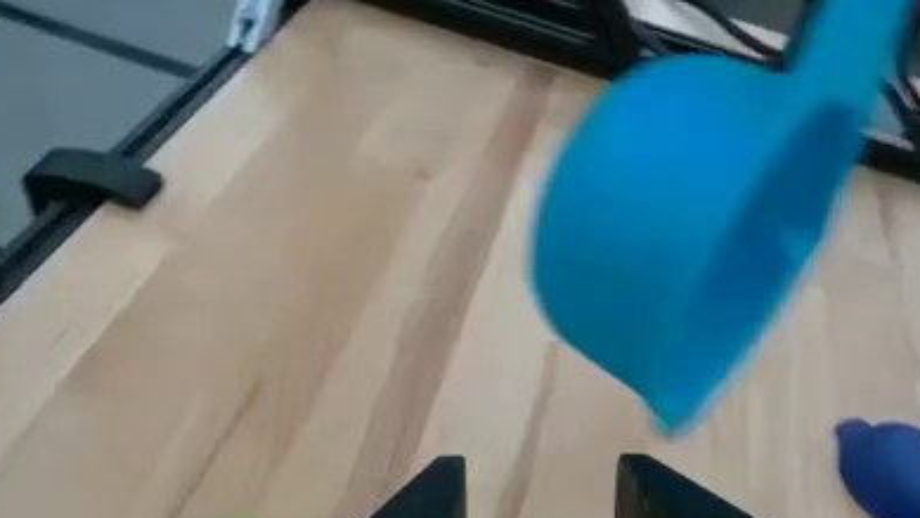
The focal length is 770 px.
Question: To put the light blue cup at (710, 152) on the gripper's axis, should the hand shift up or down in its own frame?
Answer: Up

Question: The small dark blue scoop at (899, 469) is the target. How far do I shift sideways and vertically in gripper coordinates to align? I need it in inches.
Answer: Right by 6.9 in / down by 4.2 in

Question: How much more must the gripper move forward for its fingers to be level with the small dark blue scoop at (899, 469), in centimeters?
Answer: 19.5 cm

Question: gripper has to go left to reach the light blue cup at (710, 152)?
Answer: No

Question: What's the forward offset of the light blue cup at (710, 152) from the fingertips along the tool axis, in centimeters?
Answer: 4.0 cm

